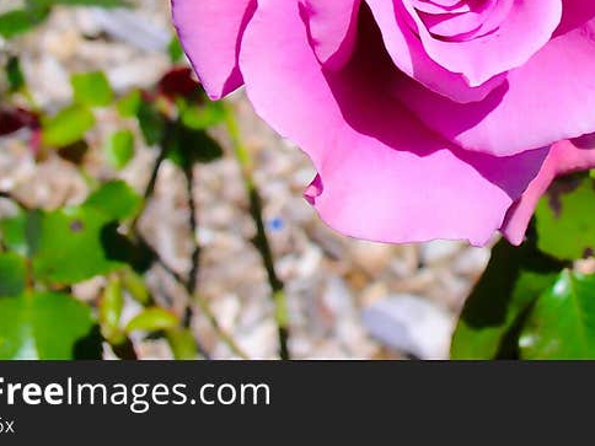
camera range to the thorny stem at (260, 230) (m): 0.403
